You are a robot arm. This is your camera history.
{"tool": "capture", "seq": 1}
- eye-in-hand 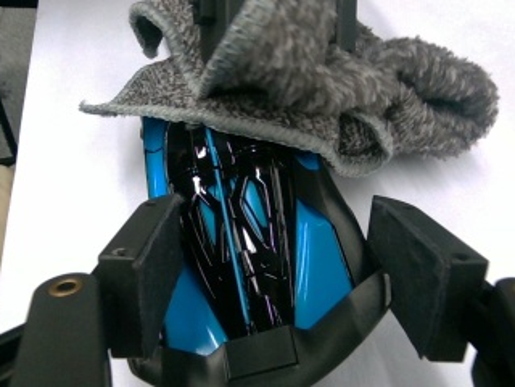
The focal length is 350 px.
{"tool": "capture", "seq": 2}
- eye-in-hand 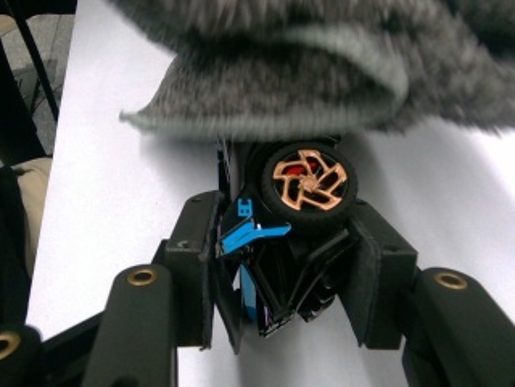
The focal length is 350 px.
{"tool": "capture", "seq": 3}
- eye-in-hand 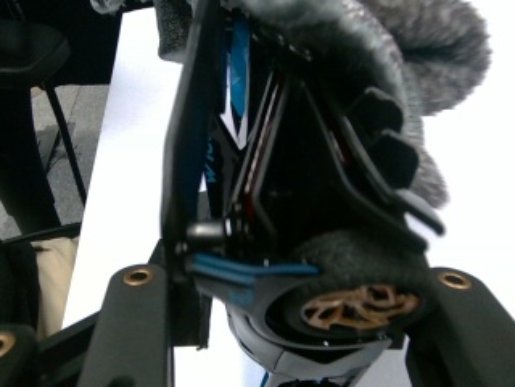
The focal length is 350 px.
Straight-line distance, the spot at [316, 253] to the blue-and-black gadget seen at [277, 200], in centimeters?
1.2 cm
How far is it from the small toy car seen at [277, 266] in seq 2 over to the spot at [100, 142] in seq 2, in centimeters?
13.8 cm
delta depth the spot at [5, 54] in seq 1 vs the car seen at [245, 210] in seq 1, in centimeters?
110.2 cm
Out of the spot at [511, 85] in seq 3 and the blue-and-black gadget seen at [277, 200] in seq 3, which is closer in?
the blue-and-black gadget seen at [277, 200] in seq 3
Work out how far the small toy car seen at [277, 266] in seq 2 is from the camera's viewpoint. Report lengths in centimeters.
7.7 cm
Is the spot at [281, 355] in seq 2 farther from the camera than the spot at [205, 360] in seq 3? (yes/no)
no
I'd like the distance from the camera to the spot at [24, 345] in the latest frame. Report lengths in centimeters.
5.5 cm
